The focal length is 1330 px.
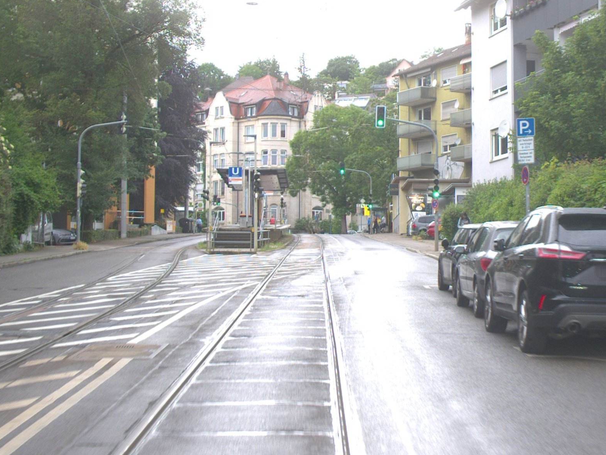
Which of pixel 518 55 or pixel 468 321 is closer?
pixel 468 321

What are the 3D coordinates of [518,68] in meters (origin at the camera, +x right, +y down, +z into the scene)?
(9.18, -6.72, 56.31)

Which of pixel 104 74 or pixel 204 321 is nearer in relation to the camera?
pixel 204 321

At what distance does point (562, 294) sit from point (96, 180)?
5922 centimetres

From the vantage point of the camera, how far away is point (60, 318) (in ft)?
65.6

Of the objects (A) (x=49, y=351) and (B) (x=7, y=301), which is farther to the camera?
(B) (x=7, y=301)

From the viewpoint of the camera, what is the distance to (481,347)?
15.9 meters

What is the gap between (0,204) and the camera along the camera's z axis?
49885mm

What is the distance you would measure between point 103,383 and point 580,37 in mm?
41591

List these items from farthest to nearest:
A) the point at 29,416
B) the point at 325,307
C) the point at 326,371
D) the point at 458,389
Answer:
the point at 325,307, the point at 326,371, the point at 458,389, the point at 29,416

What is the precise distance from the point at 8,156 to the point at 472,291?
33182 millimetres

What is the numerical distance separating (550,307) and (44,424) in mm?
6609

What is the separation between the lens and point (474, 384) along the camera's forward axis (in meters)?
12.3

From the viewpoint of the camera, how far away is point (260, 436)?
9401mm

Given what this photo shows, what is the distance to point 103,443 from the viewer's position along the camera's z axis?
9074 millimetres

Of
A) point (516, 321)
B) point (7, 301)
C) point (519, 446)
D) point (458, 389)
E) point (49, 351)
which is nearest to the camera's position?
point (519, 446)

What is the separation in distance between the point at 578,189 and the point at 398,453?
25700mm

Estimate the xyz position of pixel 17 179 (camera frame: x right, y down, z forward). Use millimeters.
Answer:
(-10995, -1841, 51352)

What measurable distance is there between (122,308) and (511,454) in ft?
45.5

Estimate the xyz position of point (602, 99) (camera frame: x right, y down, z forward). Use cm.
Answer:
(929, -394, 4105)

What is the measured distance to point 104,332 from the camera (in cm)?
1765

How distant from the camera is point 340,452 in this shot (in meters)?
8.75

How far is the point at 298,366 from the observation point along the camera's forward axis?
13672 millimetres
